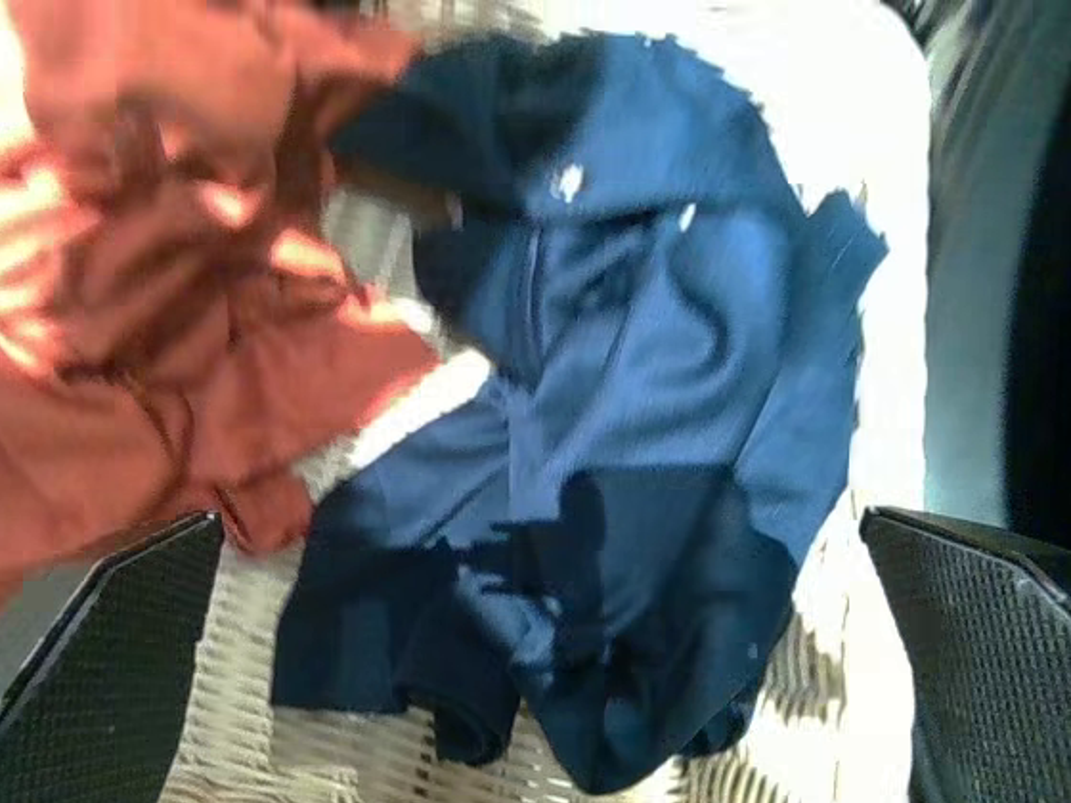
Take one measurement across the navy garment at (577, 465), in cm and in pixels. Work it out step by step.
Actual size ≈ 21.2 cm
Endpoints: (545, 735), (629, 38)
Size in the image = √((629 - 545)² + (735 - 38)²) = 702 px
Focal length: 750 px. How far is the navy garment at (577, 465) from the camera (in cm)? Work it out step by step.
Depth = focal length · actual size / size in the image = 750 · 21.2 / 702 = 22.6 cm
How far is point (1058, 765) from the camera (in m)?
0.070
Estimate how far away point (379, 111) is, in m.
0.233
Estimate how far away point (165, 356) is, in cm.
22.7
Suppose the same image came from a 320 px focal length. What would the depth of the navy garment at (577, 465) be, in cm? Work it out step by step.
Depth = focal length · actual size / size in the image = 320 · 21.2 / 702 = 9.7 cm
